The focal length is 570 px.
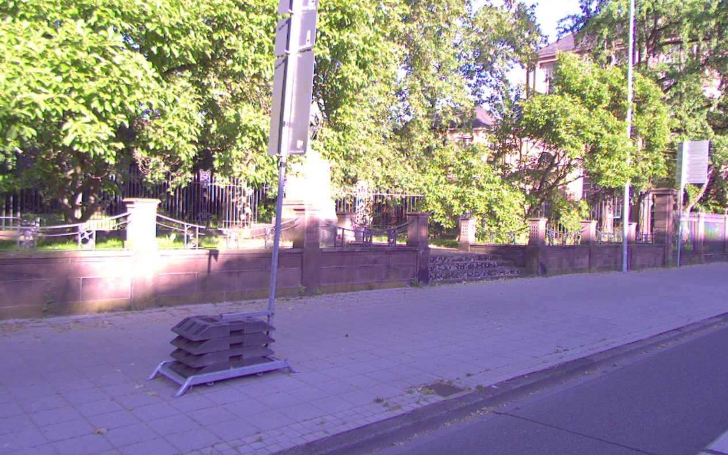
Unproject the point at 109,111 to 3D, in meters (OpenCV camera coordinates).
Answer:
(-2.72, -1.19, 5.92)

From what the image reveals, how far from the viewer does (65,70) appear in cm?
562

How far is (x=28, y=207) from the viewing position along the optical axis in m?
13.6

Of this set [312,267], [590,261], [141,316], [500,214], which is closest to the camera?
[141,316]

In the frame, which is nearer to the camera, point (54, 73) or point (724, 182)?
point (54, 73)

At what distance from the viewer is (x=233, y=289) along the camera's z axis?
880 cm

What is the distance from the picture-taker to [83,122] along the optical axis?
5.82m

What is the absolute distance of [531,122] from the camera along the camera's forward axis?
1934 centimetres

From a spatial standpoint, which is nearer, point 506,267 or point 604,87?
point 506,267

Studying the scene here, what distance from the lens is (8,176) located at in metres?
9.40

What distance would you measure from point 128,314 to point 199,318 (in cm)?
94

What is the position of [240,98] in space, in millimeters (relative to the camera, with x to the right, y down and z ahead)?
(-1894, -1900, 8644)

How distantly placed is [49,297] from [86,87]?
2.74m

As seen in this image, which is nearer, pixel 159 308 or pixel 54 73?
pixel 54 73

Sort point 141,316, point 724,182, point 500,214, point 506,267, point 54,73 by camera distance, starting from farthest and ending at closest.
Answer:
point 724,182
point 500,214
point 506,267
point 141,316
point 54,73

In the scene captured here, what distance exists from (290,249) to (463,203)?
36.4 feet

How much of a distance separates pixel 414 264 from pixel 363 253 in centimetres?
148

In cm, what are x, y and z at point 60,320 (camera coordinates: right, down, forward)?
(-369, 108, 673)

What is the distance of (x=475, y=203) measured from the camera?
19241mm

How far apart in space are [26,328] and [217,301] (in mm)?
2821

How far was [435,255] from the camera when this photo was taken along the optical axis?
45.7ft

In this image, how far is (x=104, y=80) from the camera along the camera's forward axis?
570cm

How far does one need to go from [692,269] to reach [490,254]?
853 centimetres
